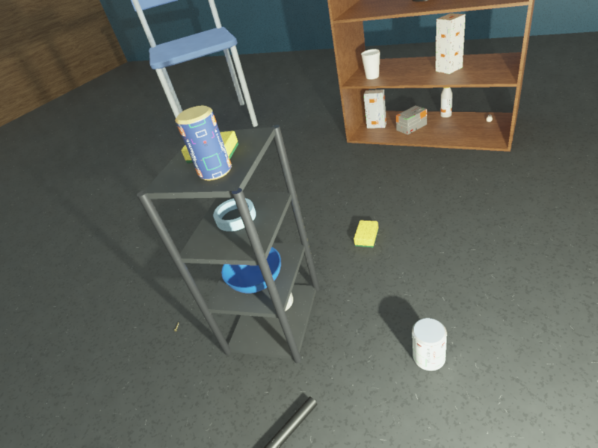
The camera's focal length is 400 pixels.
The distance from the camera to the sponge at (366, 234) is 130.2 cm.
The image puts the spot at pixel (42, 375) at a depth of 116.0 cm.
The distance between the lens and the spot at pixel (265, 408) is 94.7 cm.
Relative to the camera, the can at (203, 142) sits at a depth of 69.6 cm.
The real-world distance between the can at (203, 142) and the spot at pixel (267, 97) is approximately 196.3 cm.
